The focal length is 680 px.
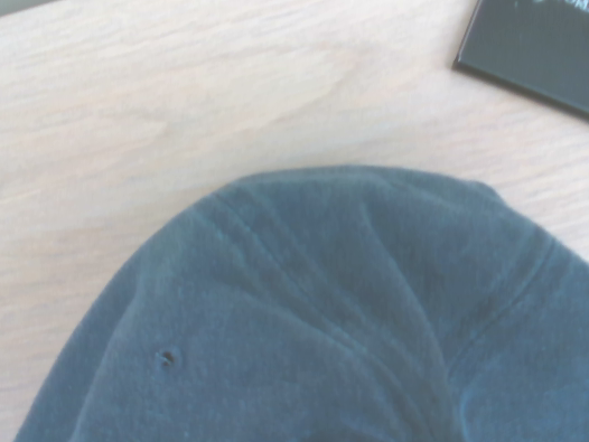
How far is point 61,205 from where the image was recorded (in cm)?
22.3

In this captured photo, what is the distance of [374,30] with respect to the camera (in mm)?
228

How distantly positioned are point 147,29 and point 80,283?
0.287 ft

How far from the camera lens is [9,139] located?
223 millimetres

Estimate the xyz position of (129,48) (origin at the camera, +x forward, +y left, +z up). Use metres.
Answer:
(0.226, 0.055, 0.058)

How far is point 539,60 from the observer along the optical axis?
0.223 metres

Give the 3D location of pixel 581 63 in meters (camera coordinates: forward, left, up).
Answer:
(0.223, -0.093, 0.051)

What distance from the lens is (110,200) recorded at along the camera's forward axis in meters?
0.223

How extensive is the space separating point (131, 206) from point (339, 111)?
0.250 ft

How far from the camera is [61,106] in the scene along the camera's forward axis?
224 millimetres

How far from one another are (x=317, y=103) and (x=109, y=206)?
0.253 ft

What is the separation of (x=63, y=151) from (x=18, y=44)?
39 mm

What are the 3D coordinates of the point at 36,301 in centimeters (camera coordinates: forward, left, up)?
(22.1, 8.4, -2.6)

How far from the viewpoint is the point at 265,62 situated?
0.227 metres

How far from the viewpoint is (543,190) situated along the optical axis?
0.228 metres

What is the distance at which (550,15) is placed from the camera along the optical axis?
22.2 centimetres

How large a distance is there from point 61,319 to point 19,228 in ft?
0.107

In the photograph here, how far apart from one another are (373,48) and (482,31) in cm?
3.5
